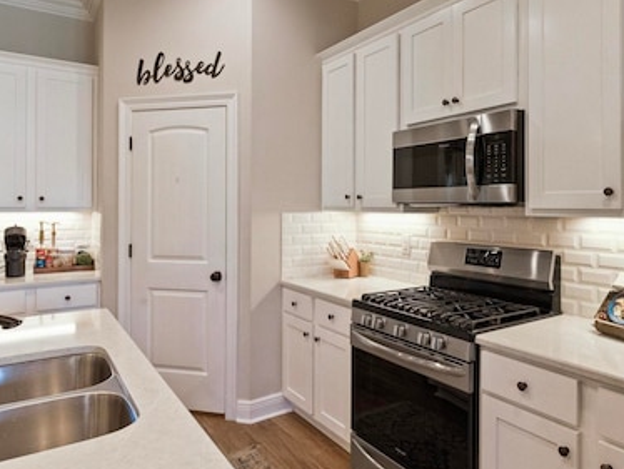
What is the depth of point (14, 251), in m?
3.547
